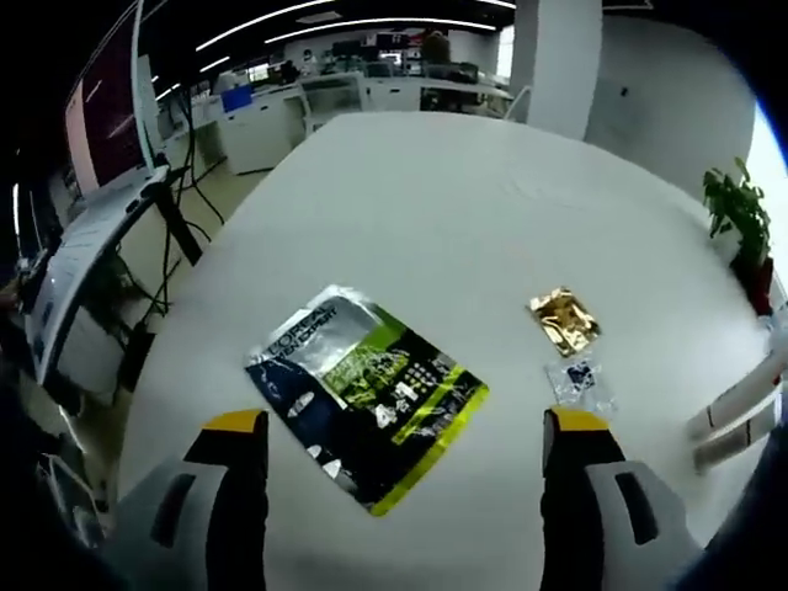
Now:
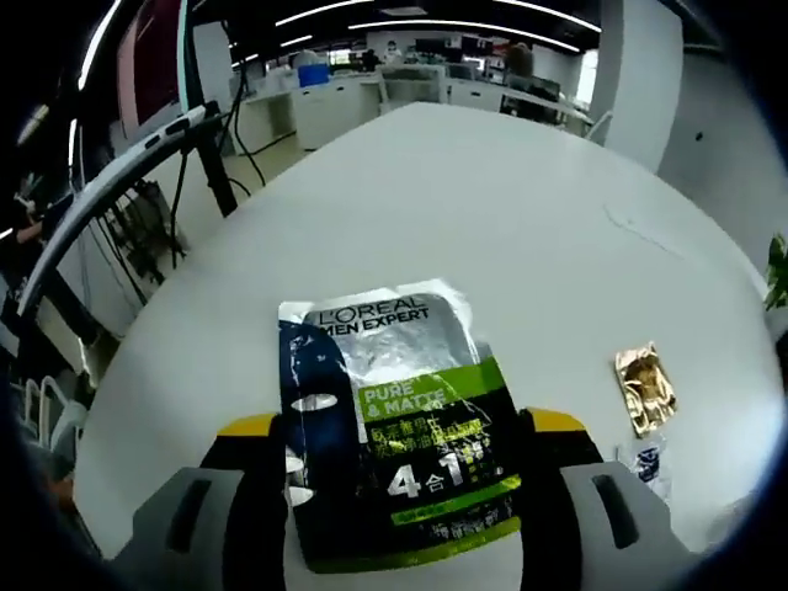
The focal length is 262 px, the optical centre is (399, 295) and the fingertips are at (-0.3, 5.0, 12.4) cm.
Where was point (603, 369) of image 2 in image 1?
[521, 313]
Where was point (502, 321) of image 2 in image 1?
[425, 299]
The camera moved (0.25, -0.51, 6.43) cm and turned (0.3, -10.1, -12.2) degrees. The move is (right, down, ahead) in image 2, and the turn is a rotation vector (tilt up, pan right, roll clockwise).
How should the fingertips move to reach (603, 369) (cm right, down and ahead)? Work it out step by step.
Same point in image 1: (521, 313)
Lens distortion: too large to triangulate
Depth by eye ~ 13.2 cm
Right of the camera ~ 13.9 cm
Down from the camera ~ 5.0 cm
Offset = (right, down, depth) - fingertips = (13.9, 5.0, 13.2) - (-0.3, 5.0, 12.4) = (14.2, 0.0, 0.8) cm
If I closed now, would that point be between the fingertips? no
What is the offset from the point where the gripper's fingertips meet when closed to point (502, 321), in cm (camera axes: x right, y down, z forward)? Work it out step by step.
Same point in image 1: (425, 299)
Lens distortion: too large to triangulate
Depth by eye ~ 16.2 cm
Right of the camera ~ 6.8 cm
Down from the camera ~ 1.7 cm
Offset = (right, down, depth) - fingertips = (6.8, 1.7, 16.2) - (-0.3, 5.0, 12.4) = (7.1, -3.3, 3.8) cm
If I closed now, would that point be between the fingertips? no
